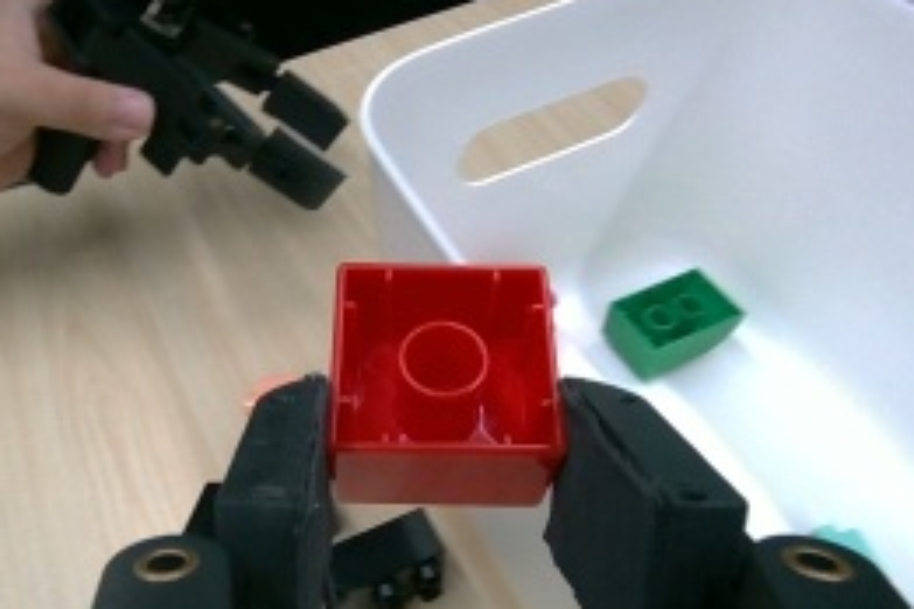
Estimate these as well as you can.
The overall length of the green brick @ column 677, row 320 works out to 5.1 cm.
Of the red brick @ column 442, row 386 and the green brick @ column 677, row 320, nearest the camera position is the red brick.
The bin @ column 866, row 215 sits 27.7 cm from the camera.
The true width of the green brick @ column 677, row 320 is 3.6 cm.
